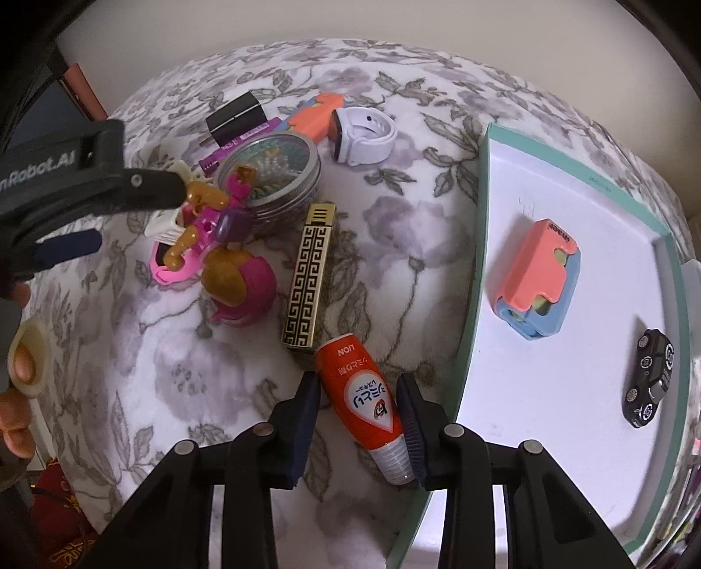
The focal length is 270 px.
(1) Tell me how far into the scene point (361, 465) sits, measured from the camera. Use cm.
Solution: 11.9 cm.
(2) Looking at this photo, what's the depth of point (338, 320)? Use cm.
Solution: 14.2 cm.
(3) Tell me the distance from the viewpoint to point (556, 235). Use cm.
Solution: 12.3 cm.
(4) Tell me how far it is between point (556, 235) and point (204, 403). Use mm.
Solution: 228 mm.
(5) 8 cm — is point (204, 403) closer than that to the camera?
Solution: No.
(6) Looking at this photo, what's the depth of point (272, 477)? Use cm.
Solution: 6.4 cm.
